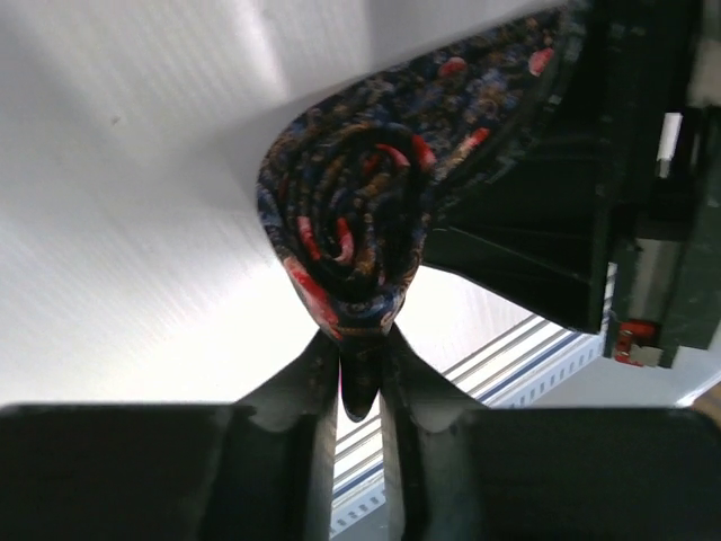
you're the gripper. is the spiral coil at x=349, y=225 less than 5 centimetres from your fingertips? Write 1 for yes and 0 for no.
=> 1
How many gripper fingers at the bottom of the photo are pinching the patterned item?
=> Two gripper fingers are pinching the item.
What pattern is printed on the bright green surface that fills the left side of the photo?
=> The surface is plain whitish-grey, not green.
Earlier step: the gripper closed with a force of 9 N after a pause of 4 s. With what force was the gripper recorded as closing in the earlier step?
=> The gripper was recorded as closing with a force of 9 N.
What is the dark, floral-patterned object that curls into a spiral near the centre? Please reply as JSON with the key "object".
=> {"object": "piece of fabric"}
